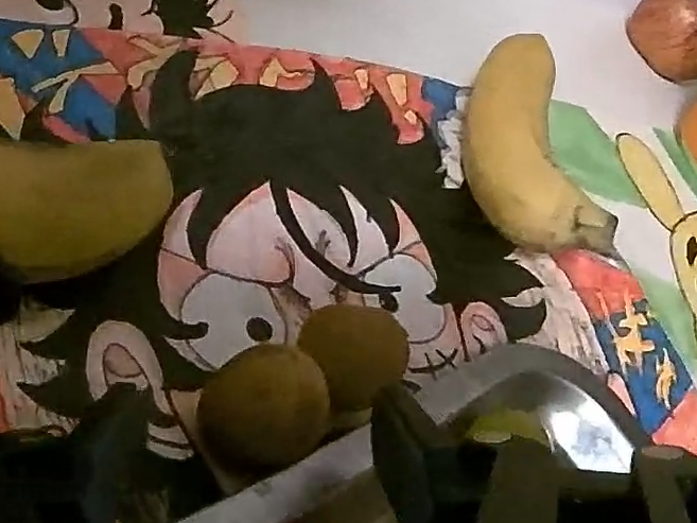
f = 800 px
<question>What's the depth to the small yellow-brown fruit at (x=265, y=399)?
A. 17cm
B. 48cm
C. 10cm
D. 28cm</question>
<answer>A</answer>
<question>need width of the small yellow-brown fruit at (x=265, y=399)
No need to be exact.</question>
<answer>3cm</answer>
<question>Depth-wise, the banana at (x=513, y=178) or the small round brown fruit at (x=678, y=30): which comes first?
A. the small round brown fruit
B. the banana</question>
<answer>B</answer>
